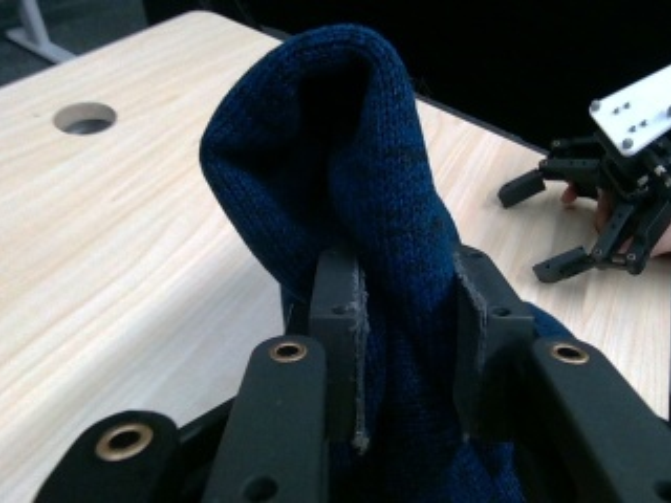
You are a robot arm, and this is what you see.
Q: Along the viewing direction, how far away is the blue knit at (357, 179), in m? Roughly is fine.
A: Approximately 0.09m
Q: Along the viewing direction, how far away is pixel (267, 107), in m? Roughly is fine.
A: Approximately 0.10m
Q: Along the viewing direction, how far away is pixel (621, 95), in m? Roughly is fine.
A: Approximately 0.30m
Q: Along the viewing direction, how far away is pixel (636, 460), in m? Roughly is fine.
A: Approximately 0.05m
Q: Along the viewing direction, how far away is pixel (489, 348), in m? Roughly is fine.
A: Approximately 0.08m
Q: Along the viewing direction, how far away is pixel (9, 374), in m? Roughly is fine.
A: Approximately 0.26m
